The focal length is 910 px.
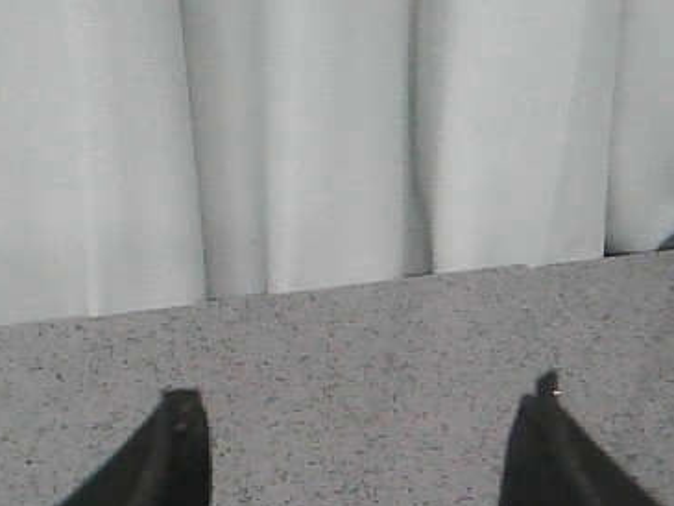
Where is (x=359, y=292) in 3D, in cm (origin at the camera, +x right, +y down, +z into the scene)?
(1.4, 2.6, 59.2)

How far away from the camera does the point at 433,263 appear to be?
0.63 m

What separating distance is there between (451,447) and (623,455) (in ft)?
0.30

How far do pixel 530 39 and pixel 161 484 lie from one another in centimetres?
48.7

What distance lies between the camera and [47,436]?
1.550 ft

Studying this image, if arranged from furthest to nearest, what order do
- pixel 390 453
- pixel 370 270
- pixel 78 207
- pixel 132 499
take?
pixel 370 270
pixel 78 207
pixel 390 453
pixel 132 499

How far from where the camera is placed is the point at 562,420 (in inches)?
4.16

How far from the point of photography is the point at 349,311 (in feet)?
1.88

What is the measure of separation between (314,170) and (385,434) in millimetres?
160

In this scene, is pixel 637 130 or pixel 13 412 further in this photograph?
pixel 637 130

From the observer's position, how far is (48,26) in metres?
0.48

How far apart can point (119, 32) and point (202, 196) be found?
0.13 meters

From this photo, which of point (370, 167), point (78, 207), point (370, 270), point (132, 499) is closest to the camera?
point (132, 499)

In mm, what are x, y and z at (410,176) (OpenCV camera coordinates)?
(49, -51, 599)

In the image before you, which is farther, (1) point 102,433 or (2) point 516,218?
(2) point 516,218

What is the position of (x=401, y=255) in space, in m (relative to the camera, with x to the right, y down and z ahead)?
(0.044, 0.002, 0.612)

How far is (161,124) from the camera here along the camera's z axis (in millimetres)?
492

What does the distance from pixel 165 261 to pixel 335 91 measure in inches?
5.63

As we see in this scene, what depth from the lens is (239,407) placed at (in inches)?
19.55

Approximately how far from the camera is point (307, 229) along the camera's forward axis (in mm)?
567

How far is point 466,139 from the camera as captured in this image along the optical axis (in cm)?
57.1

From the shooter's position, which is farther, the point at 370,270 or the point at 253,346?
the point at 370,270

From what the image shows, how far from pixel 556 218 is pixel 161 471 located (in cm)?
55.2
